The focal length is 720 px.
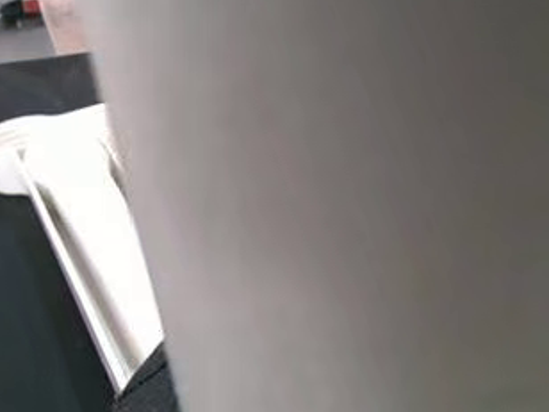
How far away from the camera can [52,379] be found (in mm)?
339

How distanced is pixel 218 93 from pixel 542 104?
0.021 meters

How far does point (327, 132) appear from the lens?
47 mm

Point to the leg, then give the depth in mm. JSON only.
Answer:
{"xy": [487, 141], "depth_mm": 45}

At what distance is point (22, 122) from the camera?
1.627 feet

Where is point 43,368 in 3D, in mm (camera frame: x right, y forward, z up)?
(-103, 345, -72)

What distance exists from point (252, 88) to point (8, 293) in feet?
1.259

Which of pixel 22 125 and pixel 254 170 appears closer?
pixel 254 170

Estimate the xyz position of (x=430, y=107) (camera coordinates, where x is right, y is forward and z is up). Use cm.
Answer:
(1.0, 4.5, 0.6)

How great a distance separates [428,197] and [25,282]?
0.387 metres

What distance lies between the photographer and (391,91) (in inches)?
1.77

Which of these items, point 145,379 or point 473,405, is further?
point 145,379

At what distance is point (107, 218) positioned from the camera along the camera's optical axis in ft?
1.312

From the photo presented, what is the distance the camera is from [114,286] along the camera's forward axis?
35.8 cm

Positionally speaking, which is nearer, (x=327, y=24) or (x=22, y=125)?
(x=327, y=24)

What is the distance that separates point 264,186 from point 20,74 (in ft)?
2.408

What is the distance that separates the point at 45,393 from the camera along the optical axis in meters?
0.332

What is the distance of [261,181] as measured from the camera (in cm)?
5.0
